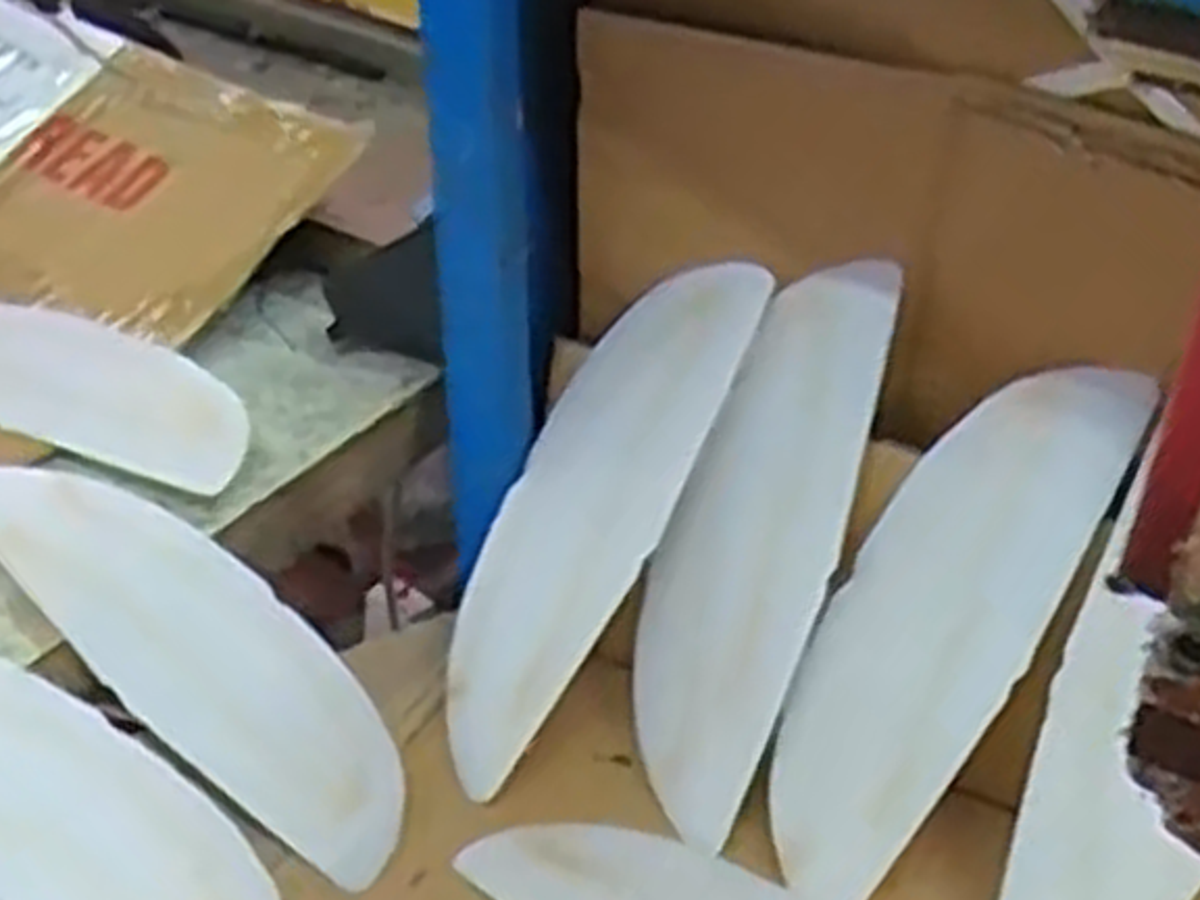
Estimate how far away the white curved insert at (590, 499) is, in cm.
58.9
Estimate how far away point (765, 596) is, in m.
0.567
